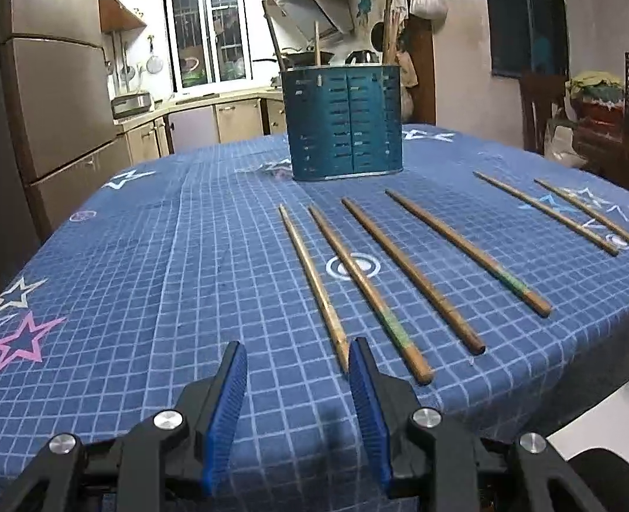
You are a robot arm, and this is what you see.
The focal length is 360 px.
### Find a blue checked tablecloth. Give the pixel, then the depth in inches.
(156, 253), 11 in

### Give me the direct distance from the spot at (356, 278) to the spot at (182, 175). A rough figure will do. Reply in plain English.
The distance of the spot at (356, 278) from the spot at (182, 175) is about 17 in.

